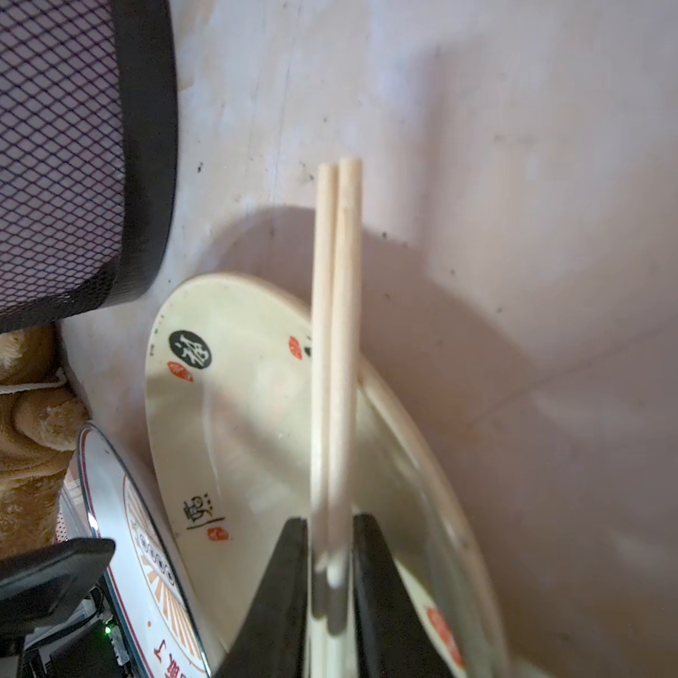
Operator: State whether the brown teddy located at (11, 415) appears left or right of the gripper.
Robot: Hmm, left.
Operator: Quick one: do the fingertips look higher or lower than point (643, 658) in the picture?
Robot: In the picture, the fingertips appear higher than point (643, 658).
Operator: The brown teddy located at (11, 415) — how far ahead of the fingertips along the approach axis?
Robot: Something like 8.2 in.
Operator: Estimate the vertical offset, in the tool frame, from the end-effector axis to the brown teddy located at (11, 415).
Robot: It's 4.9 in down in the gripper's frame.
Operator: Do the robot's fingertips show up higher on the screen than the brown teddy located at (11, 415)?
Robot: No.
